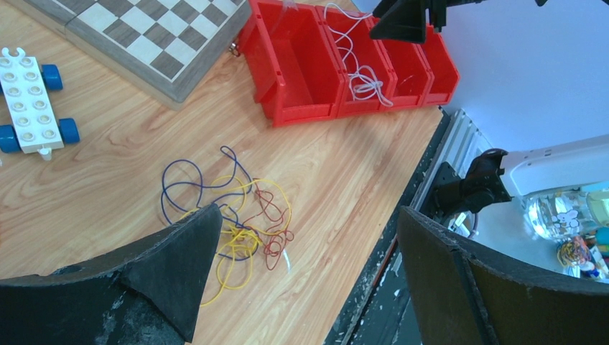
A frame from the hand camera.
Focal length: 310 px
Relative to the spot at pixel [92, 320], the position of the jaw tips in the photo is higher.
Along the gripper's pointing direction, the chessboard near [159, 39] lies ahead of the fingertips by 0.31 m.
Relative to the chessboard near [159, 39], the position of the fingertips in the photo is lower.
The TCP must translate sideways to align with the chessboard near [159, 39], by 0.19 m left.
